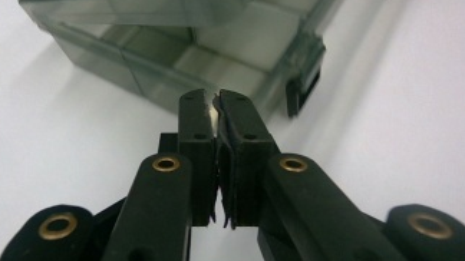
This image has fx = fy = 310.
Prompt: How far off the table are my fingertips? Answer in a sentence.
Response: The tips are 34 mm up.

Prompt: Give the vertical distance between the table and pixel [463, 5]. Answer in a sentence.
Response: It's 0 mm up.

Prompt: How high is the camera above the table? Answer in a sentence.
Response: The camera is at 134 mm.

